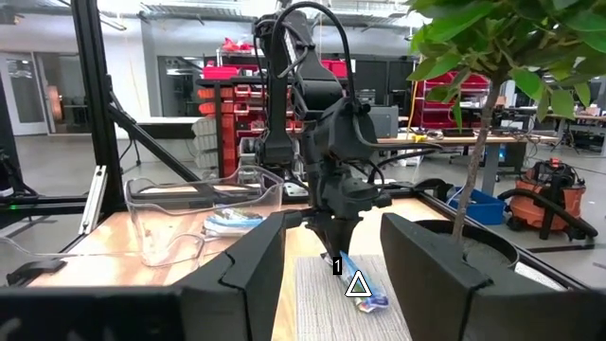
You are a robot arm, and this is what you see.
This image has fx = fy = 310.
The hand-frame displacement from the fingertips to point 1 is 60 millimetres right, 224 millimetres down and 230 millimetres forward.
